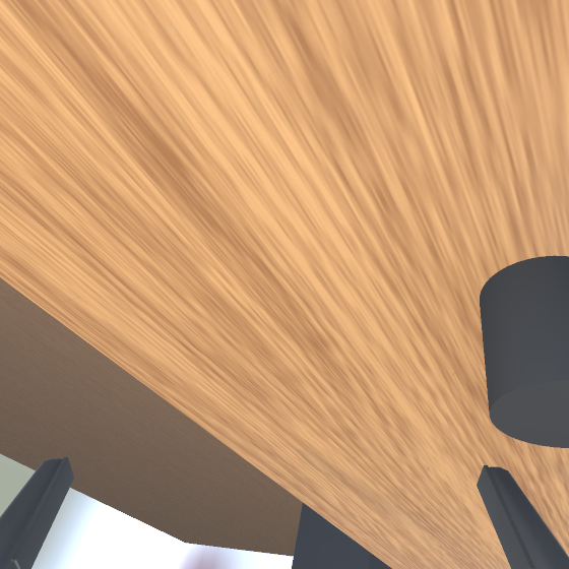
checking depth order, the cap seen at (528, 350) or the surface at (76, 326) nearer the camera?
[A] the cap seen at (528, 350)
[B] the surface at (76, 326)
A
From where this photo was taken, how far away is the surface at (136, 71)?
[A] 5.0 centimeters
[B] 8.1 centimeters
B
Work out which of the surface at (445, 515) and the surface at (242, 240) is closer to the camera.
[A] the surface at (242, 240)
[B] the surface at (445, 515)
A
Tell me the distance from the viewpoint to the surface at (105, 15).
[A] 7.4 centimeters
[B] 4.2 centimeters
A
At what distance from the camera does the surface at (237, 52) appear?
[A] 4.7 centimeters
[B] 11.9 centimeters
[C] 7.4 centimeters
C
